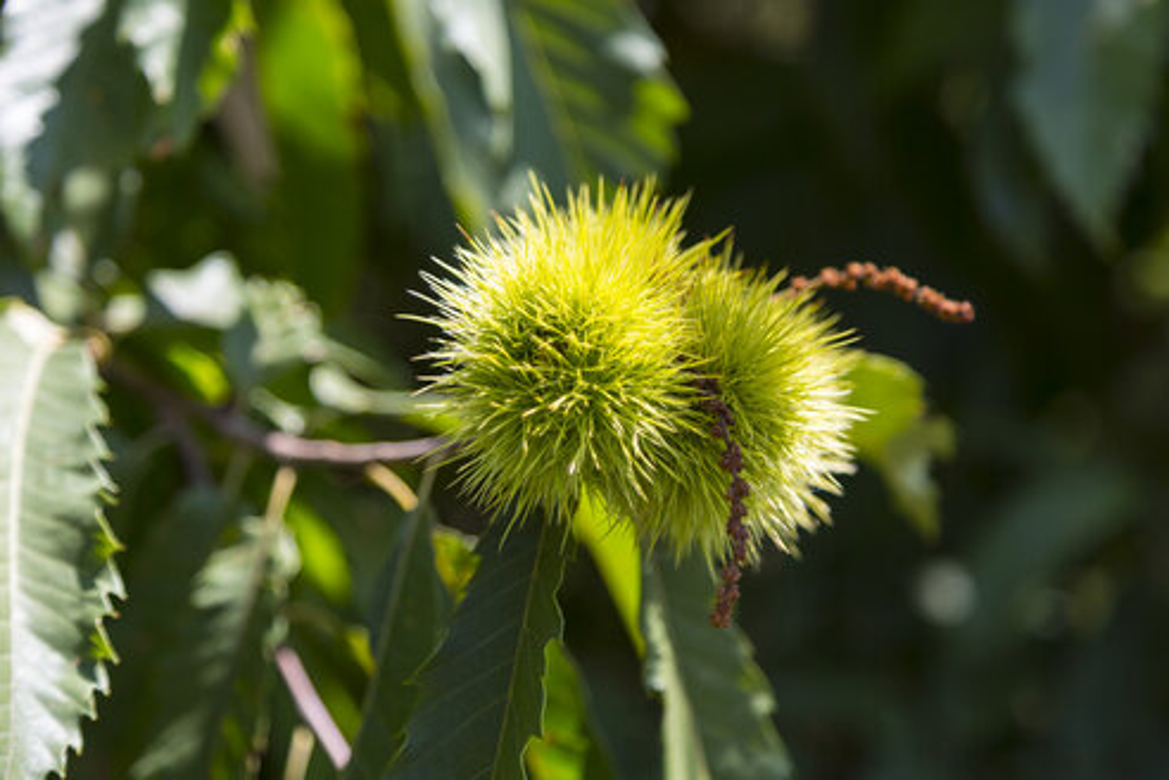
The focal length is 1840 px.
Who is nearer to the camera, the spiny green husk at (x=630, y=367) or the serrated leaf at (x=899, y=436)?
the spiny green husk
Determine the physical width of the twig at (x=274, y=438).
~0.006 meters
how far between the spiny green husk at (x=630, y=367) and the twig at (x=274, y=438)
~0.142 meters
